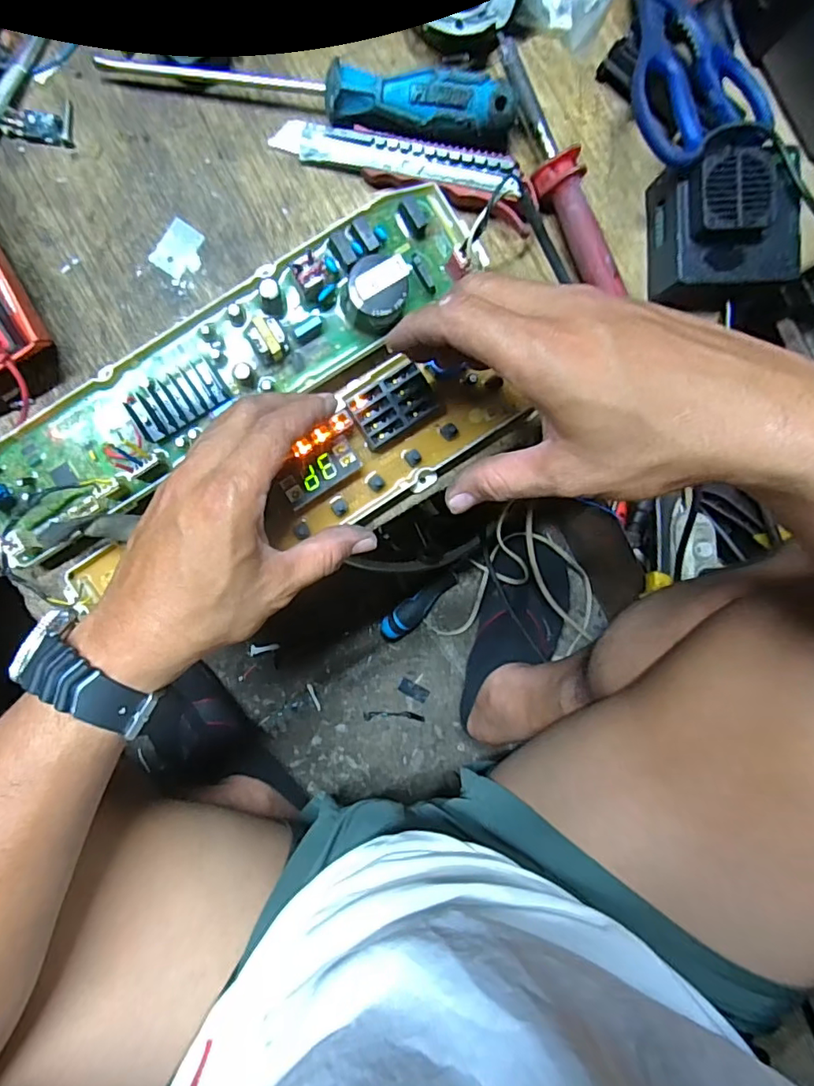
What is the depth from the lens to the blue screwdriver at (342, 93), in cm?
32.1
